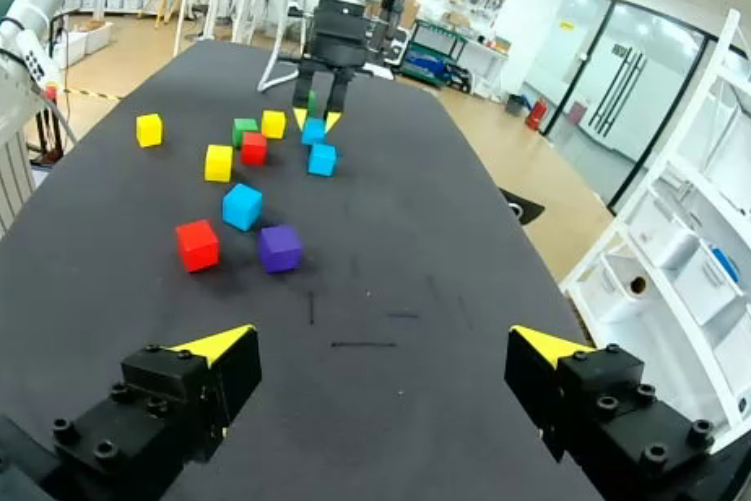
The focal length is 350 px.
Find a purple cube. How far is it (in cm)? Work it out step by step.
Position in the image: (278, 243)
Edges: (280, 226), (280, 272)
Size in the image = 272 - 226 = 46 px
Real size ≈ 4.1 cm
Distance from the camera = focal length × real size / size in the image = 350 × 4.1 / 46 = 31.2 cm
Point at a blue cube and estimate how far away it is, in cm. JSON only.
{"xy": [243, 205], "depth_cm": 30.8}
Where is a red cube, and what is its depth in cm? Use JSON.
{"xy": [199, 243], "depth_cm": 25.1}
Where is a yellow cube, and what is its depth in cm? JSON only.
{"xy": [148, 124], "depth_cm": 34.4}
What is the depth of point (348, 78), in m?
0.441
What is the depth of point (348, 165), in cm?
48.3
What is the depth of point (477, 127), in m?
3.398
